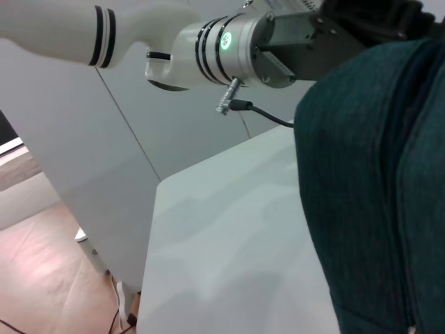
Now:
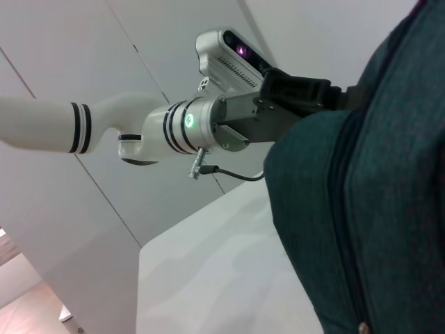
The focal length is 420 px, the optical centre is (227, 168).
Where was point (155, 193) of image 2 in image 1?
[180, 128]
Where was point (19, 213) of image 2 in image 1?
[42, 130]
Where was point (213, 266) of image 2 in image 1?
[236, 214]
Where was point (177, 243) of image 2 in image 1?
[199, 183]
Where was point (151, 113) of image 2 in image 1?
[184, 29]
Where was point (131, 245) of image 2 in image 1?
[151, 177]
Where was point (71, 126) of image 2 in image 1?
[93, 34]
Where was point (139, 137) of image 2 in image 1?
[168, 57]
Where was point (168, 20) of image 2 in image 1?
out of view
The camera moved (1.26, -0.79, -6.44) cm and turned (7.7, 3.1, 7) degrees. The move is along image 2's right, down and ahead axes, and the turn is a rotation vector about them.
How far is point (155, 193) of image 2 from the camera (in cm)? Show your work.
Same point in image 1: (180, 128)
Lens distortion: small
With the camera's turn undone = (180, 128) rotated by (-7.7, -3.1, -7) degrees = (156, 192)
Disparity in x = 156 − 155 = 1 px, too small to triangulate
Depth ≈ 145.3 cm
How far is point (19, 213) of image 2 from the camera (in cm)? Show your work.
Same point in image 1: (42, 130)
Lens distortion: small
With the camera's turn undone = (42, 130) rotated by (-7.7, -3.1, -7) degrees = (14, 211)
Disparity in x = 14 − 19 = -5 px, too small to triangulate
Depth ≈ 141.7 cm
